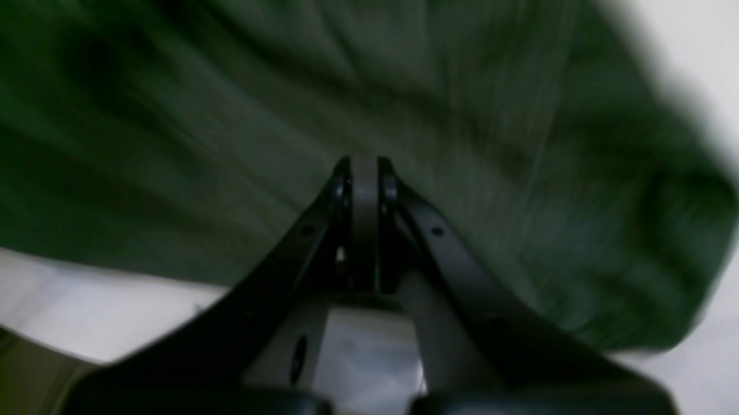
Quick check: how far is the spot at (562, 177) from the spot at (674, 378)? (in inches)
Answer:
approx 5.3 inches
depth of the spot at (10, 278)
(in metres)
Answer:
It's about 0.173 metres away.
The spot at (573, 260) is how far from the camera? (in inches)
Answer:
Roughly 6.7 inches from the viewpoint.
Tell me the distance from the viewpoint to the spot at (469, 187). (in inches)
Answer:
Roughly 6.6 inches.
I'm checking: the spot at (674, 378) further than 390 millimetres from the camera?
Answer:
No
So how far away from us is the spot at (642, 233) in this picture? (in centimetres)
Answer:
I'd say 17.0 centimetres.
